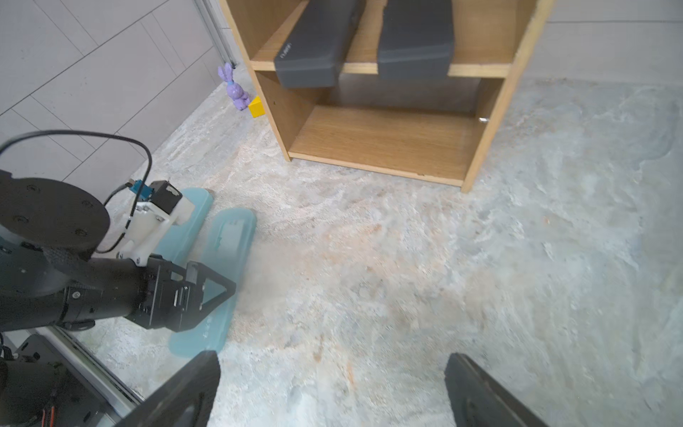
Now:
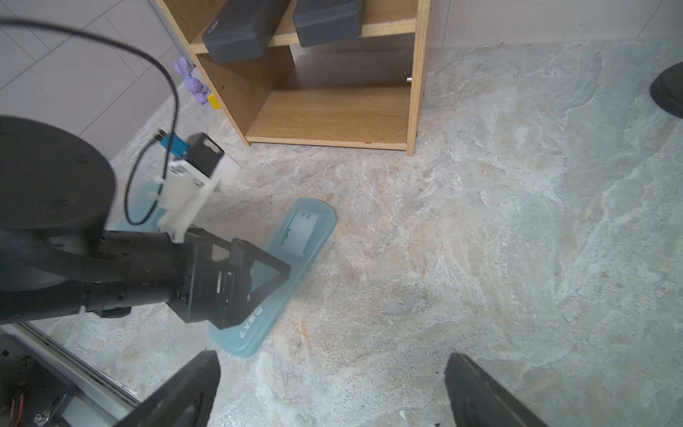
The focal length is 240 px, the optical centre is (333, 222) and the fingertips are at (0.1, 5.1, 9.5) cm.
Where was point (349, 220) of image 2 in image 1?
[399, 256]
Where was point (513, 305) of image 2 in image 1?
[585, 379]
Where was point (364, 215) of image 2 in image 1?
[414, 253]
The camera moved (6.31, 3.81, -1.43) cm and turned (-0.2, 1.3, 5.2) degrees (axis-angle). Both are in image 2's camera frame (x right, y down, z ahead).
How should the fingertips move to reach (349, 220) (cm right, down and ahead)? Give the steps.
Same point in image 1: (399, 256)
Lens distortion: small
With the camera's turn undone = (399, 256) rotated by (0.2, -1.3, -5.2) degrees = (396, 249)
Parallax in x = 396 − 349 = 47 px
Pixels from centre = 396 − 333 = 63 px
Depth = (focal length × move right − pixels from centre × move ahead) ÷ parallax = (240 × 6.31 − 63 × (-1.43)) ÷ 47 = (1514.4 − (-90.09)) ÷ 47 = 1604.49 ÷ 47 = 34.1 cm
Right of the camera = (x − centre x) × depth ÷ focal length = (349 − 333) × 34.1 ÷ 240 = 2.3 cm
Down from the camera = (y − centre y) × depth ÷ focal length = (220 − 222) × 34.1 ÷ 240 = -0.3 cm
Offset = (right, down, depth) − fingertips = (2.3, -0.3, 34.1) − (0.1, 5.1, 9.5) = (2.2, -5.4, 24.6) cm
Is that point where the fingertips would close? no
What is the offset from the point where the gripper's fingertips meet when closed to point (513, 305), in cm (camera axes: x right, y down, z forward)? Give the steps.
Same point in image 1: (585, 379)
Lens distortion: small
With the camera's turn undone = (585, 379) rotated by (0.2, -1.3, -5.2) degrees = (586, 352)
Parallax in x = 586 − 513 = 73 px
Pixels from centre = 586 − 333 = 253 px
Depth = (focal length × move right − pixels from centre × move ahead) ÷ parallax = (240 × 6.31 − 253 × (-1.43)) ÷ 73 = (1514.4 − (-361.79)) ÷ 73 = 1876.19 ÷ 73 = 25.7 cm
Right of the camera ≈ 19.5 cm
Down from the camera ≈ 8.2 cm
Offset = (right, down, depth) − fingertips = (19.5, 8.2, 25.7) − (0.1, 5.1, 9.5) = (19.4, 3.1, 16.2) cm
Is that point where the fingertips would close? no
